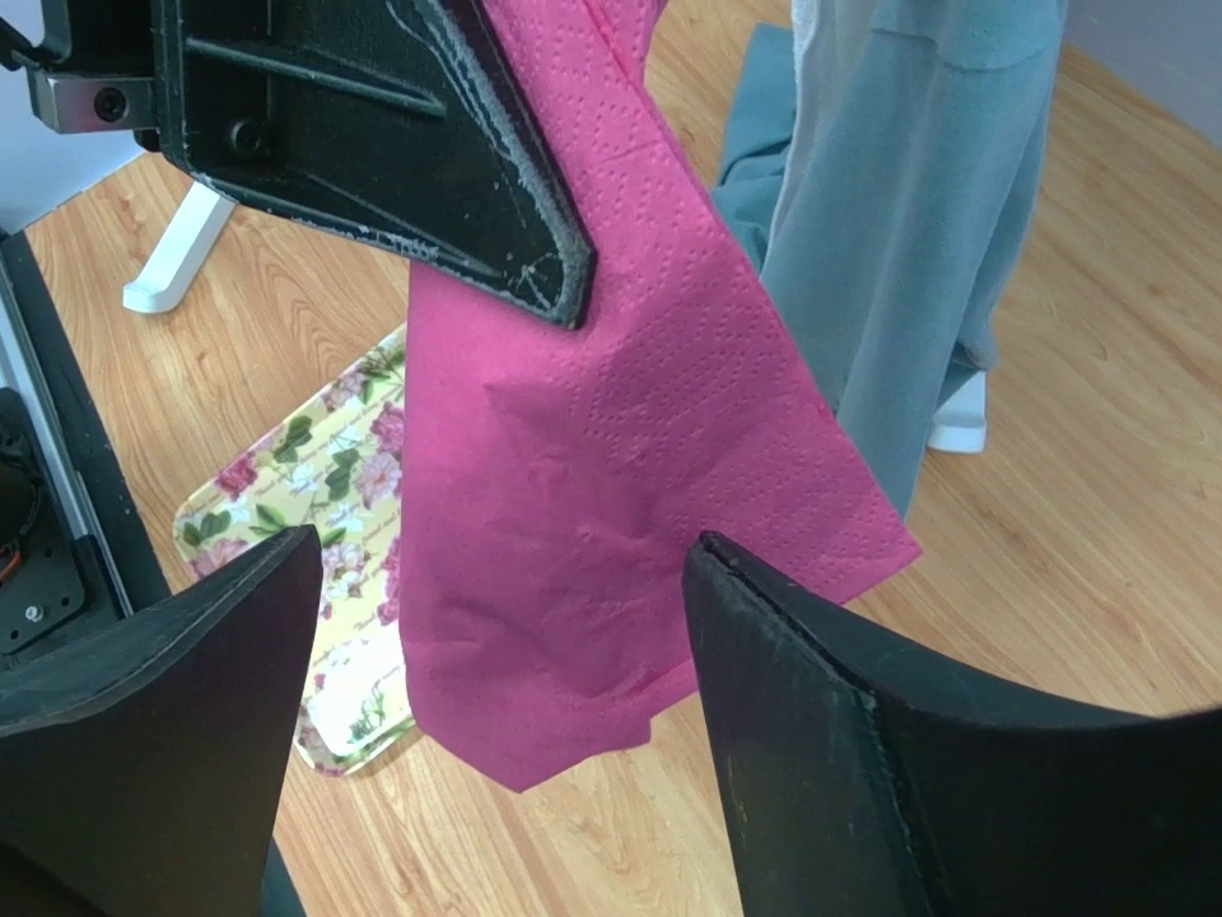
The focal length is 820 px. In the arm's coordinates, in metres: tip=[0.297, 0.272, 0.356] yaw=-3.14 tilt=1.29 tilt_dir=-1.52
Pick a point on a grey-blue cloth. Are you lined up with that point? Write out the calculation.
Grey-blue cloth: pixel (920, 150)
Where the gripper would land if it went straight down: (501, 557)
Error right in the picture ≈ 0.103 m
Error up in the picture ≈ 0.110 m
Picture right, in the arm's axes = (cos(yaw), sin(yaw)) = (cos(-3.14), sin(-3.14)) = (-1.000, -0.002)
Picture up, in the arm's axes = (-sin(yaw), cos(yaw)) = (0.002, -1.000)
Move = error right · picture right + error up · picture up = 0.103 · (-1.000, -0.002) + 0.110 · (0.002, -1.000) = (-0.103, -0.110) m
Goal = tip + move = (0.297, 0.272) + (-0.103, -0.110) = (0.194, 0.162) m
Distance to move = √((-0.103)² + (-0.110)²) = 0.151 m
Lined up (within 0.02 m)? 0.151 ≥ 0.02, so no
